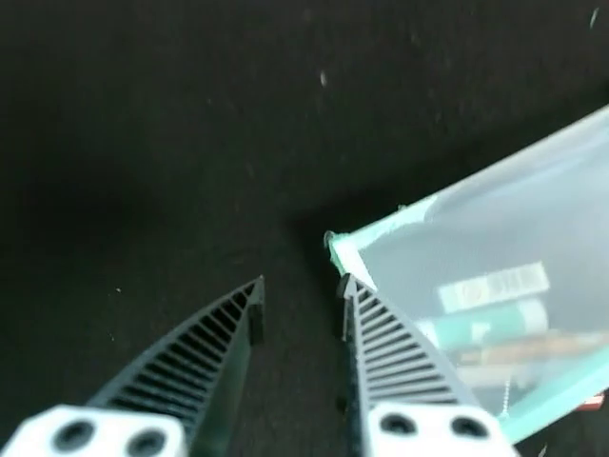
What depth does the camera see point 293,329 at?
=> 24 cm
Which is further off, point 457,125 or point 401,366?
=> point 457,125
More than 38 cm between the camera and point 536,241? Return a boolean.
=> false
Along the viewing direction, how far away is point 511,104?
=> 24 cm
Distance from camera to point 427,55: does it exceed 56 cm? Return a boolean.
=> false
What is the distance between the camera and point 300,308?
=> 24 cm
